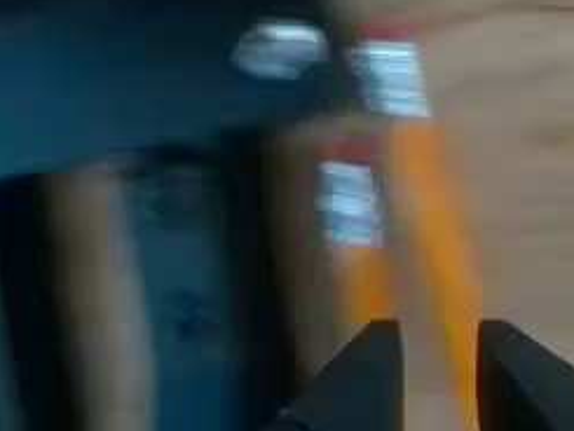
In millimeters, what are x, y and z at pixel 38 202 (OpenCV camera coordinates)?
(-59, -3, 191)

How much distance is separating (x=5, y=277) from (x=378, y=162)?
0.090 meters

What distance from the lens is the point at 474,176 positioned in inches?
6.02

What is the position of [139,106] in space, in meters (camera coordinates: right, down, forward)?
(-0.028, -0.021, 0.153)

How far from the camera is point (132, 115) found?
15.4 centimetres

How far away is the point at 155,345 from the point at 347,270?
43 mm

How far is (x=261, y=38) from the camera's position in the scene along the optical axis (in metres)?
0.143

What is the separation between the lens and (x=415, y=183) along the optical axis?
0.158 metres

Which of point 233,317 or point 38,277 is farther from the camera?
point 38,277

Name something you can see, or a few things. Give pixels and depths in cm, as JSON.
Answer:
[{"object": "orange pencil", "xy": [422, 244], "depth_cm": 15.9}]

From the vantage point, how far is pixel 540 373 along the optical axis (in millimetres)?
83

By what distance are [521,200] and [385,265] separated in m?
0.032

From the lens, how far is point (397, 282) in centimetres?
16.2

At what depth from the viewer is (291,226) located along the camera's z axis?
16.9 centimetres

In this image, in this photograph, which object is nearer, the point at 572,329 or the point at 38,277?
the point at 572,329

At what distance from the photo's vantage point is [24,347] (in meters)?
0.184
